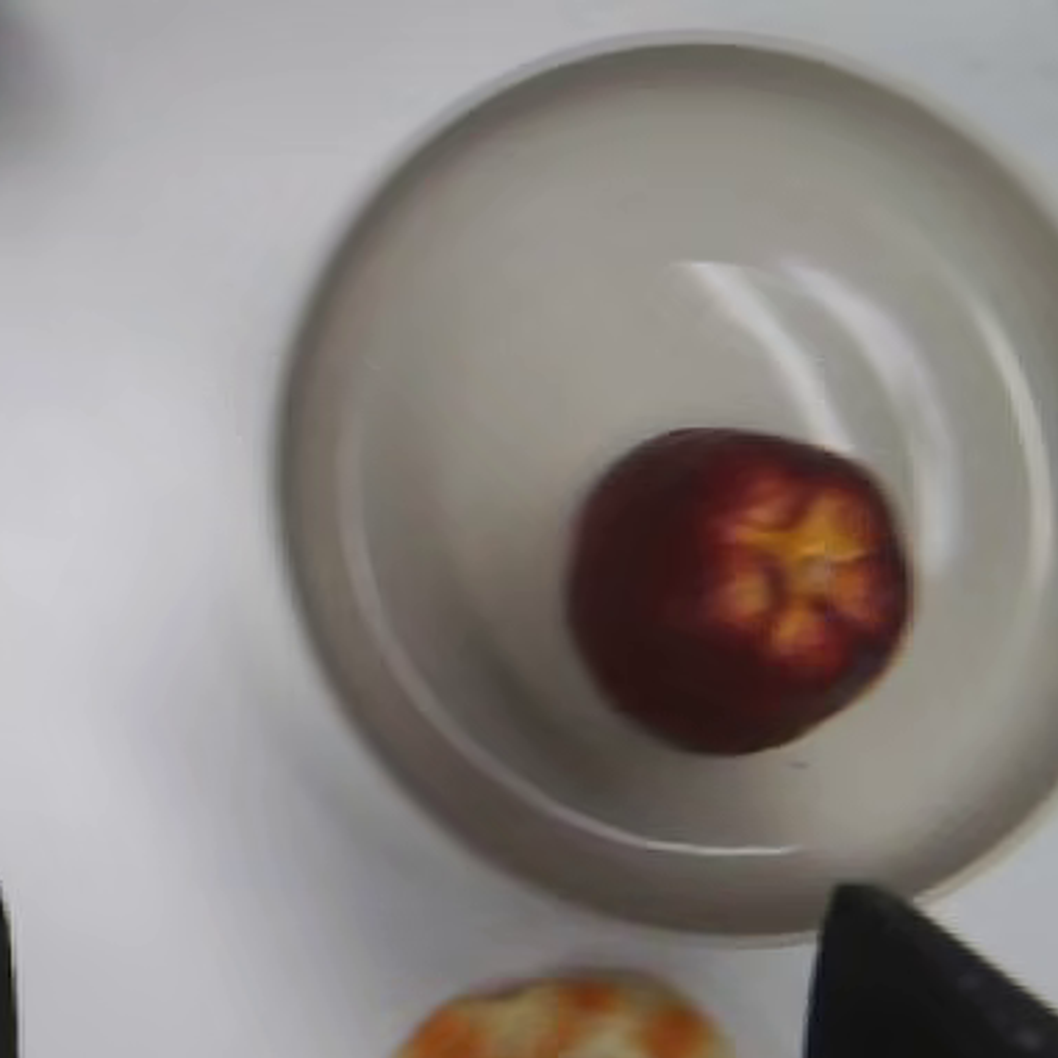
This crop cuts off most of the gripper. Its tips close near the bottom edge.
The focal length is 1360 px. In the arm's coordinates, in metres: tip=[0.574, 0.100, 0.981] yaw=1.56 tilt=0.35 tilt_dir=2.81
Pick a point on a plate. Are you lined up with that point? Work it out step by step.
Plate: pixel (409, 420)
Where the gripper would land: (290, 726)
Offset right in the picture: about 0.030 m
Offset up in the picture: about 0.079 m
Picture right, in the arm's axes = (cos(yaw), sin(yaw)) = (cos(1.56), sin(1.56)) = (0.011, 1.000)
Picture up, in the arm's axes = (-sin(yaw), cos(yaw)) = (-1.000, 0.011)
Move = offset right * picture right + offset up * picture up = 0.030 * (0.011, 1.000) + 0.079 * (-1.000, 0.011) = (-0.079, 0.031) m
New position = tip + move = (0.574, 0.100) + (-0.079, 0.031) = (0.495, 0.131) m
Length of the move = sqrt((-0.079)^2 + 0.031^2) = 0.085 m
Lined up (within 0.02 m)? 0.085 >= 0.02, so no
